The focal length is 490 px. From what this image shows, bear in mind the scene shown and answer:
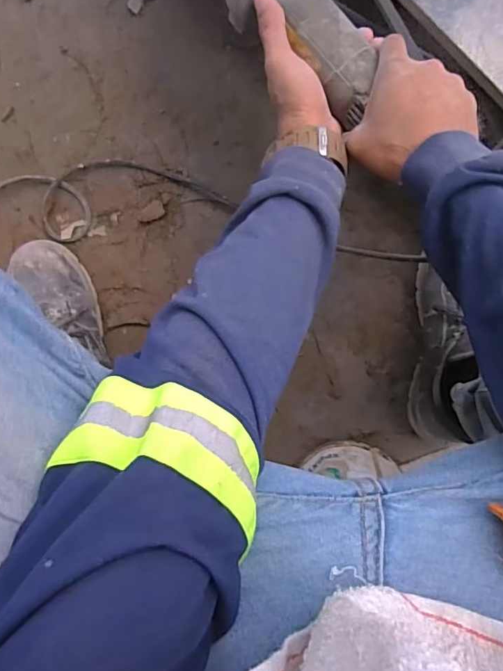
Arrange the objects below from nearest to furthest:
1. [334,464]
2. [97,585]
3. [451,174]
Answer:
1. [97,585]
2. [451,174]
3. [334,464]

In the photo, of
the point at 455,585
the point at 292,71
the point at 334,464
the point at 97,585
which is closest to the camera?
the point at 97,585

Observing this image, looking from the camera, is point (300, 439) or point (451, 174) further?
point (300, 439)

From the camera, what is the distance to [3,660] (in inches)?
7.14

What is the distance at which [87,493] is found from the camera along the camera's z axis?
22.7 cm

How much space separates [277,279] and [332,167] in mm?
107

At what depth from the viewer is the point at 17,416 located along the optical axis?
0.245 meters

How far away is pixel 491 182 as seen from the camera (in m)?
0.290

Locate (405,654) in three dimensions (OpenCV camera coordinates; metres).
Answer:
(0.048, 0.099, 0.158)

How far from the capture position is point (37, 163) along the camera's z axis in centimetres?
66.8

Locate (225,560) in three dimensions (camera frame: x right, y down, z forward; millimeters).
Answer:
(-12, 104, 236)

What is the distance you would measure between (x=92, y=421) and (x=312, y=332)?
448 mm

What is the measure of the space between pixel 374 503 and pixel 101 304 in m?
0.491

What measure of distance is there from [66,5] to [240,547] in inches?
27.80

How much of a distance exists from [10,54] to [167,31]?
0.701ft

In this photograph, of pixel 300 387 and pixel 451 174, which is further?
pixel 300 387

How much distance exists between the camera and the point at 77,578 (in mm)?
198

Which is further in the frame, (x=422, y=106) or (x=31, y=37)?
(x=31, y=37)

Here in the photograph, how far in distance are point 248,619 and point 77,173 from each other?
0.594 meters

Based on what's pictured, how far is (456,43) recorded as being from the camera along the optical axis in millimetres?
375

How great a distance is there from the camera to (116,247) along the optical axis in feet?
2.226

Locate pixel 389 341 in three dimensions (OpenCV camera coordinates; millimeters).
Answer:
(187, 8, 657)

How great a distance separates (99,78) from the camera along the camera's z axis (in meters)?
0.644
